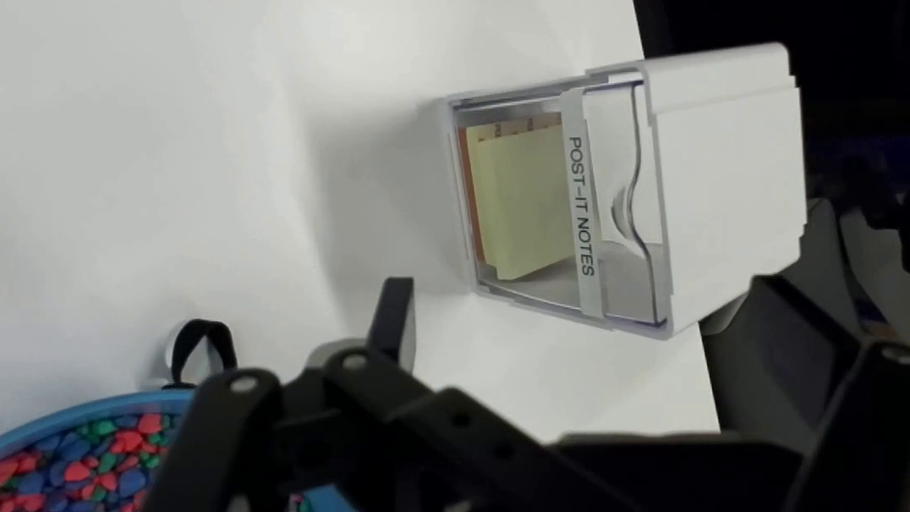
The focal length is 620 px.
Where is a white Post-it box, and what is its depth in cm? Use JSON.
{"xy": [636, 206], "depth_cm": 25.3}
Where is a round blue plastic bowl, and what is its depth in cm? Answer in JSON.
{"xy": [170, 400], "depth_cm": 21.4}
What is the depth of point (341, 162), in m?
0.306
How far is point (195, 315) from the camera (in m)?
0.266
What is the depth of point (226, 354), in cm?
26.9
